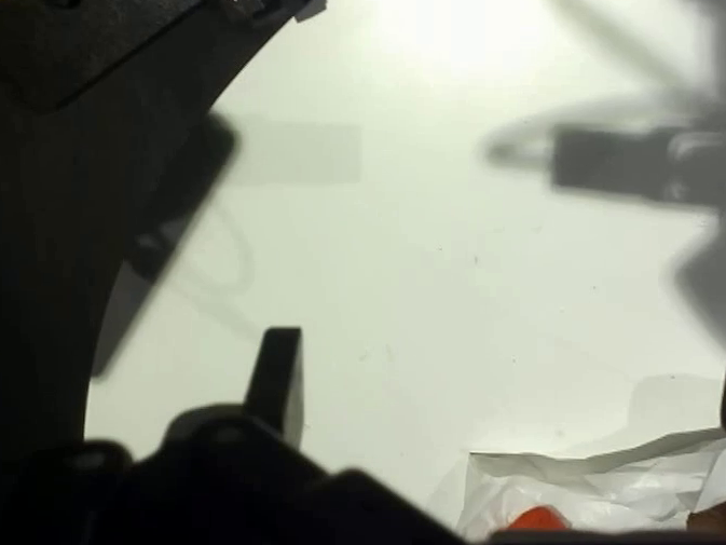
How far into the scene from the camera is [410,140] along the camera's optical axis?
43.4cm

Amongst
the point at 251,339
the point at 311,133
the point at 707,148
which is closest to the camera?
the point at 707,148

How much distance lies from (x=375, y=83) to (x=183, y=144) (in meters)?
0.126

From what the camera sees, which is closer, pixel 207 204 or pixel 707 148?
pixel 707 148

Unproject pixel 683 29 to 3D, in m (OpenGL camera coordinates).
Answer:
(0.154, 0.117, -0.376)

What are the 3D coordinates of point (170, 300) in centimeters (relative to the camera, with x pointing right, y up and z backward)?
(-12.5, -1.8, -51.6)

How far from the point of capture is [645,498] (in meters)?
0.468

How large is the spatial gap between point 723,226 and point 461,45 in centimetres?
16.4

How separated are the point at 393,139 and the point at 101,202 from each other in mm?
197

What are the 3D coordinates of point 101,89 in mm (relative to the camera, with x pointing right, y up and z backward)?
(-157, 110, -473)

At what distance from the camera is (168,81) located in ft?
1.505

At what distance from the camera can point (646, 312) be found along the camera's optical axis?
0.434 m

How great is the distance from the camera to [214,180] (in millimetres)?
476

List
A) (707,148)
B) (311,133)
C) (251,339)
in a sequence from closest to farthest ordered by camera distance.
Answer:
(707,148) < (311,133) < (251,339)

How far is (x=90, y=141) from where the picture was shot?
19.26 inches

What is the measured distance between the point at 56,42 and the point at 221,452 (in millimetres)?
396

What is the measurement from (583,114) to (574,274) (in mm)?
89

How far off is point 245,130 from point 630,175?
0.216 meters

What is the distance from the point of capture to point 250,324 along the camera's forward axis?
1.658ft

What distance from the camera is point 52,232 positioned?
1.721ft

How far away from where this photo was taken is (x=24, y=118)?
19.66 inches

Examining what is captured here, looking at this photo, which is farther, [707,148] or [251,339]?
[251,339]

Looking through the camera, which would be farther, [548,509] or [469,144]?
[548,509]
